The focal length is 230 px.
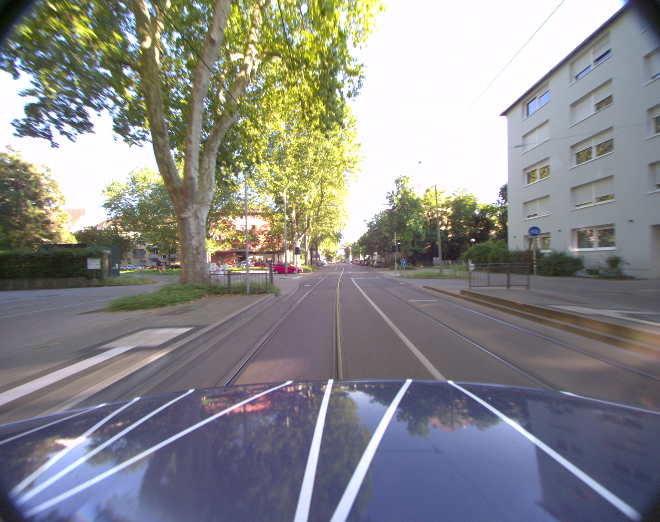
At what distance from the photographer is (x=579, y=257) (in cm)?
1531

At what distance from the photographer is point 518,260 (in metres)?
18.3

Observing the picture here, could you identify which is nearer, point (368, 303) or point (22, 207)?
point (368, 303)

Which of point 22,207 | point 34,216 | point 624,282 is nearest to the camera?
point 624,282

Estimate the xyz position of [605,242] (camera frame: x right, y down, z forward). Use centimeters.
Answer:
(1701, -133, 1437)

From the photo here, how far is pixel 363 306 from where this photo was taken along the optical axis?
8275mm

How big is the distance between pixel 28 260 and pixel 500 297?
2820cm

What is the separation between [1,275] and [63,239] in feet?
56.9

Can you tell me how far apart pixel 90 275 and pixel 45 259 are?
3210 millimetres

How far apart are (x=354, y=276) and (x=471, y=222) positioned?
2826cm

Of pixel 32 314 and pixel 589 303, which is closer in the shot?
pixel 589 303

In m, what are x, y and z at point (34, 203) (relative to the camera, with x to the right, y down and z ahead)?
(-36.27, -7.39, 28.33)

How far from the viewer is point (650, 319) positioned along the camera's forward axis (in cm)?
520

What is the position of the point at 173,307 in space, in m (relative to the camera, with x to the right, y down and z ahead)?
(-4.80, 1.33, 7.03)

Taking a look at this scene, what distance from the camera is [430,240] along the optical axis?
146 feet

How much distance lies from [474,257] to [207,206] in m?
25.8

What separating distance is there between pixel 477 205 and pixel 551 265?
28.1 meters

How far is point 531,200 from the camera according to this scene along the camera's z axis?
1886 cm

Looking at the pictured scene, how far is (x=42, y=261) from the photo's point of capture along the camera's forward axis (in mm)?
15894

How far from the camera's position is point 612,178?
13.5 m

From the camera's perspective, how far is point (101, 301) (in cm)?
1046

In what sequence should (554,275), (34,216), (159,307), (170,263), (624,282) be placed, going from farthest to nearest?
1. (170,263)
2. (34,216)
3. (554,275)
4. (624,282)
5. (159,307)

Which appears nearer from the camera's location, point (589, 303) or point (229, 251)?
point (589, 303)
